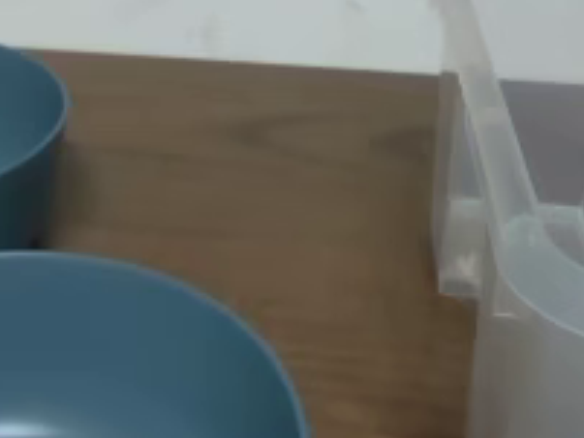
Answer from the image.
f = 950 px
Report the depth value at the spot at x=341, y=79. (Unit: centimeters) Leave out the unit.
60.1

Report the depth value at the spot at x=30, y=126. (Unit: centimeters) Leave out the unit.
43.9

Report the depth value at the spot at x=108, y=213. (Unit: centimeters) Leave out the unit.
45.5

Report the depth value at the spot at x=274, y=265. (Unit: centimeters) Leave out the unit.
42.6

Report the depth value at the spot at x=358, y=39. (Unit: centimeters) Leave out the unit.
60.4

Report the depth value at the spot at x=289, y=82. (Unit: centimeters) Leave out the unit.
59.1

